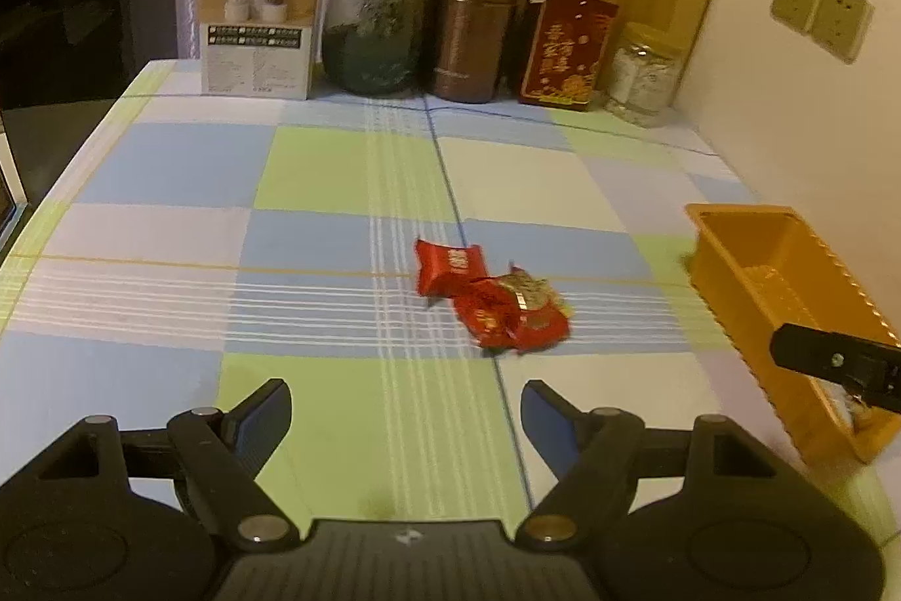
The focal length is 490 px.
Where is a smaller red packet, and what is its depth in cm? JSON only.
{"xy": [447, 269], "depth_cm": 34.3}
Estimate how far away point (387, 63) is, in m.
0.551
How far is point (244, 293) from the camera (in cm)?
33.1
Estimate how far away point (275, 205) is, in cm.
40.4
